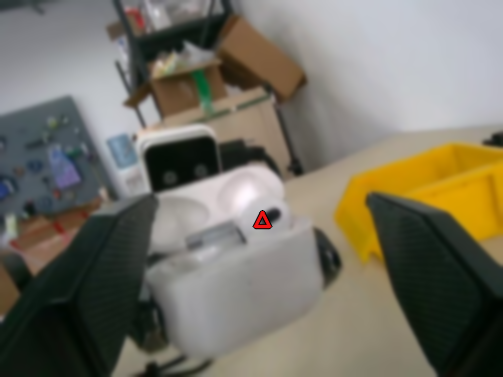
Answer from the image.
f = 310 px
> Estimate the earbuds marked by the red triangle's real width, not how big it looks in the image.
1.7 cm
